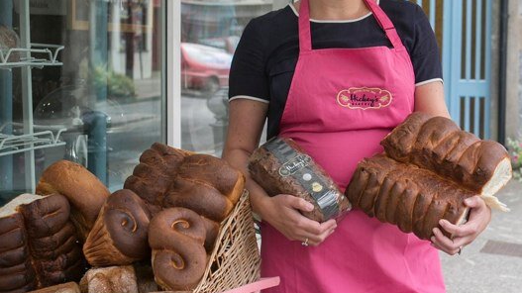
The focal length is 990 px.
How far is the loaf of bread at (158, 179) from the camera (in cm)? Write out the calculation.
Endpoints: (179, 149), (152, 208)
Physical span ~ 15.2 cm
Span in the image = sqrt((179 - 152)**2 + (208 - 149)**2) = 65 px
Depth = focal length * physical span / span in the image = 990 * 15.2 / 65 = 231.5 cm
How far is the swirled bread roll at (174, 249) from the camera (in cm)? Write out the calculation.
Endpoints: (178, 207), (178, 291)
Physical span ~ 17.4 cm
Span in the image = 291 - 207 = 84 px
Depth = focal length * physical span / span in the image = 990 * 17.4 / 84 = 205.1 cm
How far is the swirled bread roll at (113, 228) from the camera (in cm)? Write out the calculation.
Endpoints: (118, 189), (118, 266)
Physical span ~ 16.6 cm
Span in the image = 266 - 189 = 77 px
Depth = focal length * physical span / span in the image = 990 * 16.6 / 77 = 213.4 cm
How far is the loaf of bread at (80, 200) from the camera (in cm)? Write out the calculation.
Endpoints: (48, 166), (98, 216)
Physical span ~ 16.2 cm
Span in the image = sqrt((98 - 48)**2 + (216 - 166)**2) = 71 px
Depth = focal length * physical span / span in the image = 990 * 16.2 / 71 = 225.9 cm
